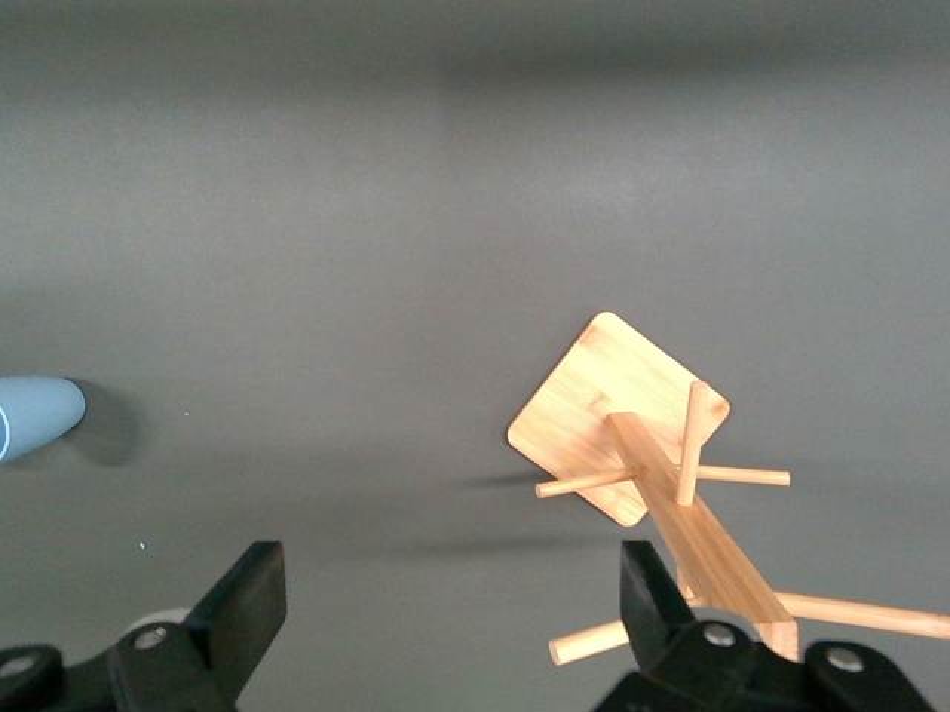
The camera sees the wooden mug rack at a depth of 51.3 centimeters.
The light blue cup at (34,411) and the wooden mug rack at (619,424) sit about 52.6 centimeters from each other.
